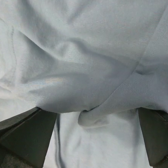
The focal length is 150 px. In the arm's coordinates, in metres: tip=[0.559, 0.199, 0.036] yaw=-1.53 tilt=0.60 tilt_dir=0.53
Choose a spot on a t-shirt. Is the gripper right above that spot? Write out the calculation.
T-shirt: at (92, 68)
Where the gripper would land: (97, 101)
Gap right in the picture ≈ -0.006 m
Gap up in the picture ≈ 0.033 m
Picture right, in the arm's axes = (cos(yaw), sin(yaw)) = (cos(-1.53), sin(-1.53)) = (0.041, -0.999)
Picture up, in the arm's axes = (-sin(yaw), cos(yaw)) = (0.999, 0.041)
Move = gap right · picture right + gap up · picture up = -0.006 · (0.041, -0.999) + 0.033 · (0.999, 0.041) = (0.033, 0.007) m
Target = tip + move = (0.559, 0.199) + (0.033, 0.007) = (0.592, 0.206) m
Distance to move = √(0.033² + 0.007²) = 0.034 m
Lined up (within 0.02 m)? 0.034 ≥ 0.02, so no
